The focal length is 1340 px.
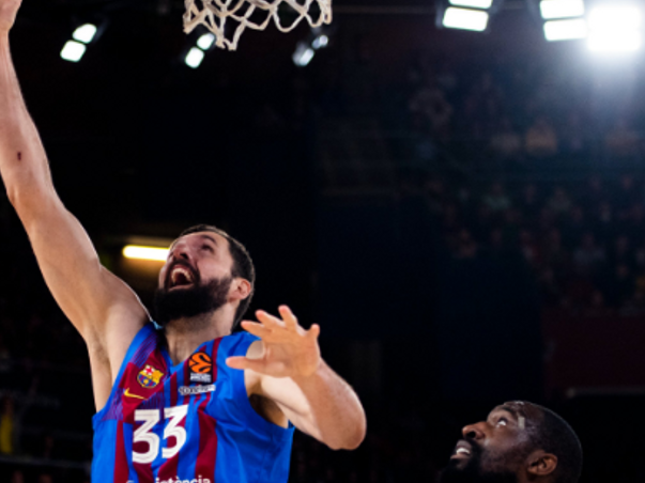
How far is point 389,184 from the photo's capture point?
17.2 m

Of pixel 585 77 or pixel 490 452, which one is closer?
pixel 490 452

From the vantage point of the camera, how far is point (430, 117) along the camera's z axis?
18.9 metres

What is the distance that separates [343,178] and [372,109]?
1.16 meters

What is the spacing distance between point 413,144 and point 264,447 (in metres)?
13.9

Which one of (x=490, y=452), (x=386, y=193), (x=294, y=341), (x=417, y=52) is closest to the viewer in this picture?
(x=294, y=341)

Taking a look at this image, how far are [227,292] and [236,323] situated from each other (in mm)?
205

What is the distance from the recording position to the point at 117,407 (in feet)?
11.8

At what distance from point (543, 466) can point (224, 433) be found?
928 millimetres

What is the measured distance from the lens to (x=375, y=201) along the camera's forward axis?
56.5 feet

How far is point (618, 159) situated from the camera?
59.5 ft

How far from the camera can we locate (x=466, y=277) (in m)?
16.9

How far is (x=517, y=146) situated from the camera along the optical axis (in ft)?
59.2

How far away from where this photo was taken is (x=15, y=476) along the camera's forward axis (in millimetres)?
13281

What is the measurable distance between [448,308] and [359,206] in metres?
1.70

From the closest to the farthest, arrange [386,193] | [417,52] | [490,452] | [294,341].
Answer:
[294,341], [490,452], [386,193], [417,52]

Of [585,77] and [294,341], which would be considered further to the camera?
[585,77]

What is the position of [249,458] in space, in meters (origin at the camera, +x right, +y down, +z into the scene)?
(-0.19, 0.57, 3.51)

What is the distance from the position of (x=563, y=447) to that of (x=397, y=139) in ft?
44.6

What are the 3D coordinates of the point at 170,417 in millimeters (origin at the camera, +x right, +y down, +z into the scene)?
(-399, 464, 3511)

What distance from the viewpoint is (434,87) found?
64.0 ft

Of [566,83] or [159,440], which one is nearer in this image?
[159,440]

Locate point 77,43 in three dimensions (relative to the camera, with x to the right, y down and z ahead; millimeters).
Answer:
(-2611, -2122, 14199)
